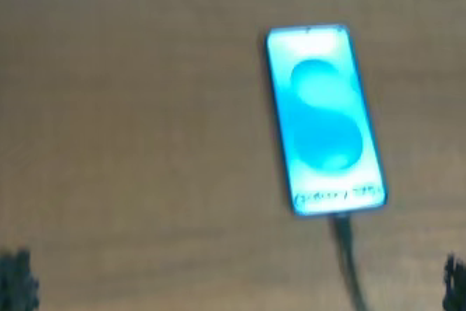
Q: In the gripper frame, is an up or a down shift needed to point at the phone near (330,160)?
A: down
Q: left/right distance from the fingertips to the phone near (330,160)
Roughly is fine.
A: right 6 cm
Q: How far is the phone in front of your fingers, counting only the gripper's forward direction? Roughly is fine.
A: 23 cm
